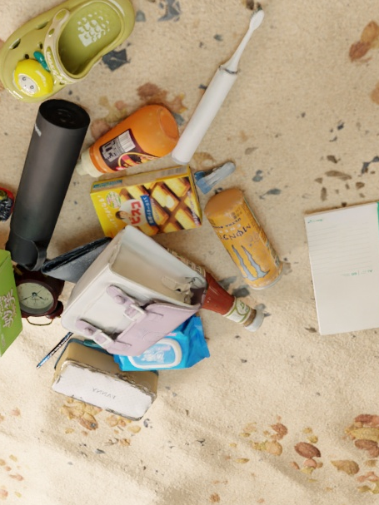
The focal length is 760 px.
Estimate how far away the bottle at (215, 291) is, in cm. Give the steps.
Edges: (168, 250), (261, 324)
Real size across the view ≈ 17.6 cm
Apparent size = √((261 − 168)² + (324 − 250)²) = 119 px
Depth = focal length × real size / apparent size = 760 × 17.6 / 119 = 112.4 cm
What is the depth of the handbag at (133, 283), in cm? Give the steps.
Edges: (169, 252), (101, 347)
Real size across the view ≈ 16.3 cm
Apparent size = √((169 − 101)² + (347 − 252)²) = 117 px
Depth = focal length × real size / apparent size = 760 × 16.3 / 117 = 105.9 cm
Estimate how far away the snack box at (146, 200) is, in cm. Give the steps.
Edges: (96, 214), (197, 195)
Real size across the view ≈ 14.2 cm
Apparent size = √((197 − 96)² + (214 − 195)²) = 103 px
Depth = focal length × real size / apparent size = 760 × 14.2 / 103 = 104.8 cm
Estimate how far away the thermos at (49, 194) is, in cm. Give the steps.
Edges: (69, 101), (19, 265)
Real size across the view ≈ 23.3 cm
Apparent size = √((69 − 19)² + (265 − 101)²) = 171 px
Depth = focal length × real size / apparent size = 760 × 23.3 / 171 = 103.6 cm
